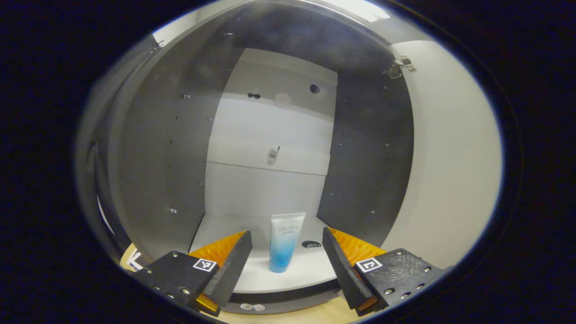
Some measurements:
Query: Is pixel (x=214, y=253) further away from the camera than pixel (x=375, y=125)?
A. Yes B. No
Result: B
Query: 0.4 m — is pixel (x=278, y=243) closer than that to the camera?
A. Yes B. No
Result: A
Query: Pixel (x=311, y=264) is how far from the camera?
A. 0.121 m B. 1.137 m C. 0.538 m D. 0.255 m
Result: D
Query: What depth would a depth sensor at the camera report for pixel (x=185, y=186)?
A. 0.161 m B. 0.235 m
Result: B
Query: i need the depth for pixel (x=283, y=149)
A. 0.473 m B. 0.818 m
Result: A
